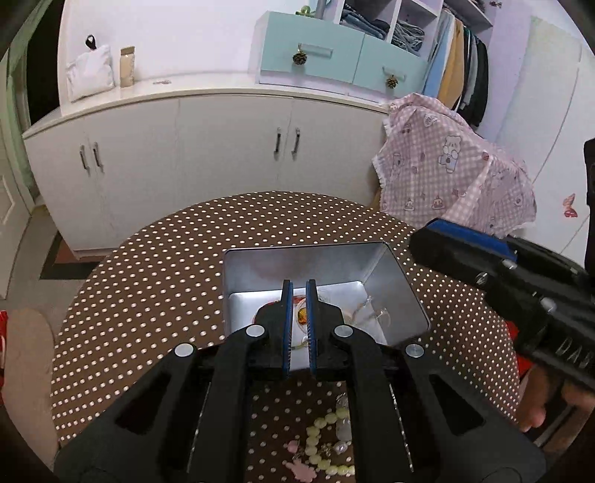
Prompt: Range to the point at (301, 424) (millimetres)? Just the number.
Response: 131

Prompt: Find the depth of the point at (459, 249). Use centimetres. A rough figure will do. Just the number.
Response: 8

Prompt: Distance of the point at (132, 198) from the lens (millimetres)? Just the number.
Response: 723

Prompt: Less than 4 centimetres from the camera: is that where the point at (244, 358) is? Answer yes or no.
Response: No

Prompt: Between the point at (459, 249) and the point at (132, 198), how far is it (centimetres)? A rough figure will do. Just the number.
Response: 97

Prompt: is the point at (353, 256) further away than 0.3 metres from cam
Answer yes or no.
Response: No

